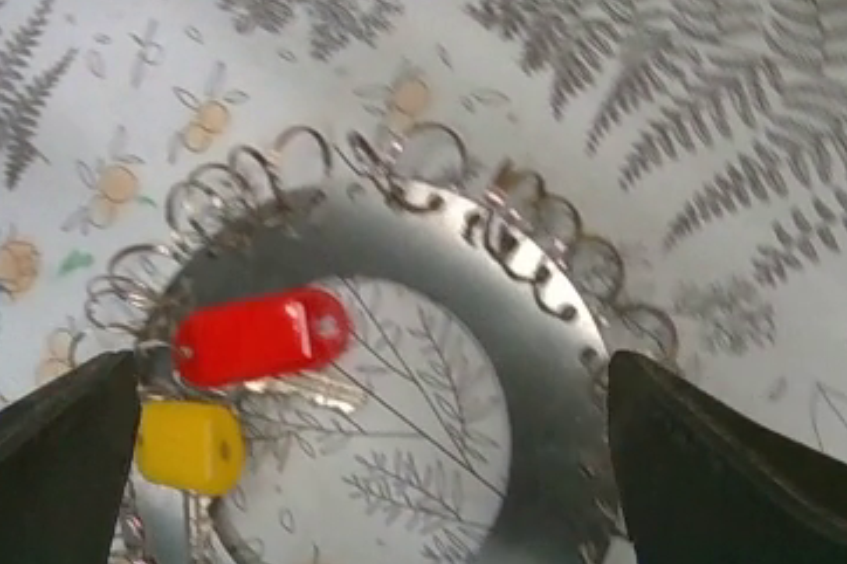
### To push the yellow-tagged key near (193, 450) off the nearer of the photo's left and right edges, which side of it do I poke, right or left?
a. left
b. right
b.

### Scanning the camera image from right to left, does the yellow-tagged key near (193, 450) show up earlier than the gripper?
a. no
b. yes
a.

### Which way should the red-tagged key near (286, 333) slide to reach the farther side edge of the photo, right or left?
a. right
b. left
a.

